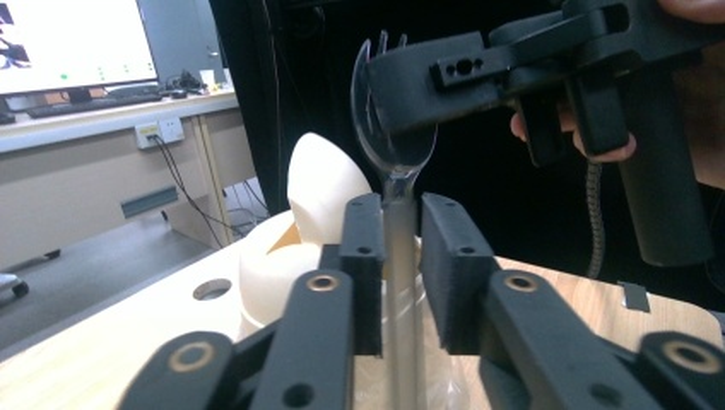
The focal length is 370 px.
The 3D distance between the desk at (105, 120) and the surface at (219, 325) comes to 3.8 ft.
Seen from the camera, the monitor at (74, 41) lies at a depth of 4.6 ft.
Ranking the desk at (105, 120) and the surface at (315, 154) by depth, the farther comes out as the desk at (105, 120).
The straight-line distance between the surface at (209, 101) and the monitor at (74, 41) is 1.7 ft.
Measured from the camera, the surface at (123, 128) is 4.3 ft away.
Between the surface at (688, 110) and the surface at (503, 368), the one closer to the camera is the surface at (503, 368).
